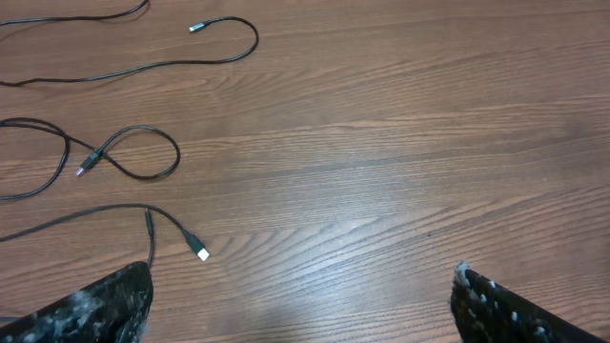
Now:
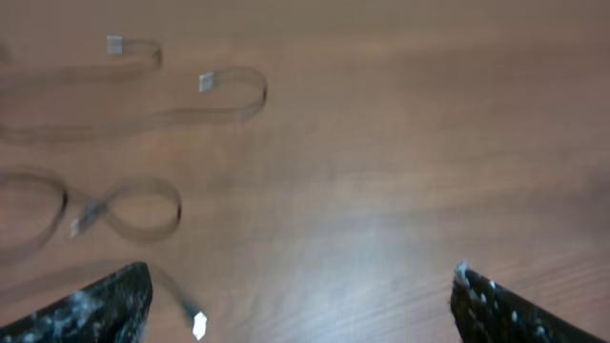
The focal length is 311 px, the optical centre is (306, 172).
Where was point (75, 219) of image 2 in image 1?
[79, 167]
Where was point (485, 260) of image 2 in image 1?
[462, 199]
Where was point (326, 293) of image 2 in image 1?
[316, 229]
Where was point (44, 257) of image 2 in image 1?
[55, 202]
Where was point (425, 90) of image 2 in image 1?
[416, 38]
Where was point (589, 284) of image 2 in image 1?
[553, 218]
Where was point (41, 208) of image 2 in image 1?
[45, 157]
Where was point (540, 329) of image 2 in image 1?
on the gripper
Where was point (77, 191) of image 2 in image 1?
[78, 142]
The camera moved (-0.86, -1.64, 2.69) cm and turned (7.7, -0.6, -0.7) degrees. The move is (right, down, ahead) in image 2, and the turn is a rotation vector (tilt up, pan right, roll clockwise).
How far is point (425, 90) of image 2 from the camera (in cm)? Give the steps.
Match in image 1: (416, 38)
Lens distortion: small
Without the rotation = (416, 38) rotated by (-7.7, 0.6, 0.7) degrees = (416, 86)
Disparity in x = 416 − 425 = -9 px, too small to triangulate
Depth ≈ 60.3 cm
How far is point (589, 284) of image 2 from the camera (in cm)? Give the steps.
Match in image 1: (553, 218)
Lens distortion: small
Without the rotation = (553, 218) rotated by (-7.7, 0.6, 0.7) degrees = (565, 266)
Disparity in x = 565 − 589 = -24 px
Pixels from centre = 565 − 306 = 259 px
Depth = (focal length × move right − pixels from centre × move ahead) / disparity = (311 × (-0.86) − 259 × 2.69) / (-24) = (-267.46 − 696.71) / (-24) = -964.17 / (-24) = 40.2 cm
